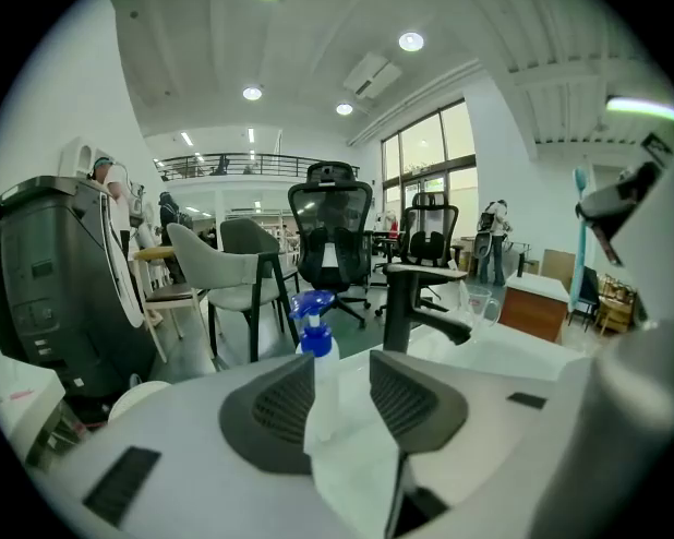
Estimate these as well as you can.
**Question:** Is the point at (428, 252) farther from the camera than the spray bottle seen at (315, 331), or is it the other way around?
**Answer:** the point at (428, 252)

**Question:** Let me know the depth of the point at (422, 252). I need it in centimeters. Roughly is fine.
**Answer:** 146 cm

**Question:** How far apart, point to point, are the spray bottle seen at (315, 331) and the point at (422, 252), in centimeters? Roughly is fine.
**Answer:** 158 cm

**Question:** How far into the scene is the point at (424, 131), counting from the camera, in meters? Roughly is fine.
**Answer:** 3.75 m

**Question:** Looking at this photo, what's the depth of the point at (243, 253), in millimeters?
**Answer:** 924 mm

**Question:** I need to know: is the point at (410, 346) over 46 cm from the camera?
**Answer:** no

